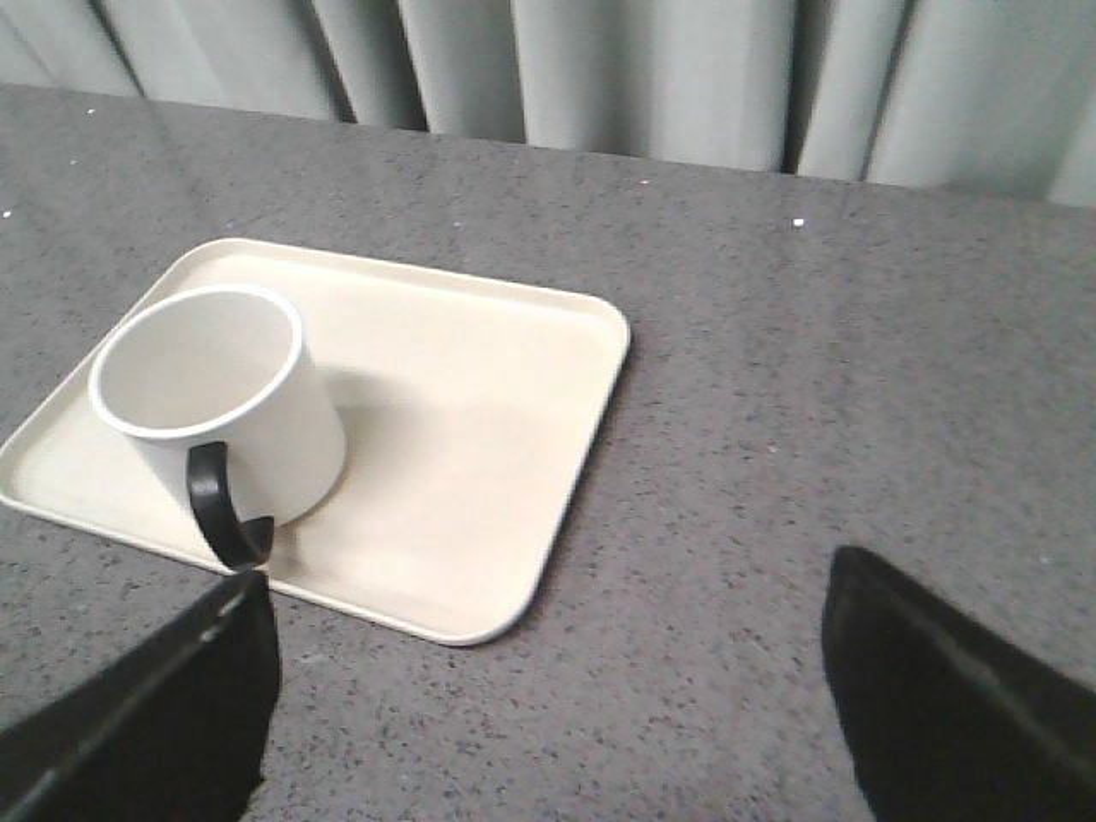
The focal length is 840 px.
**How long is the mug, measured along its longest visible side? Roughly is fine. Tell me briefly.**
Lengthwise, the mug comes in at around 119 millimeters.

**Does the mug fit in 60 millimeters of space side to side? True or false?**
false

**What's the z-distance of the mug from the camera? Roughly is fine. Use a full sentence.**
As far as I can tell, the mug is 430 millimeters from the camera.

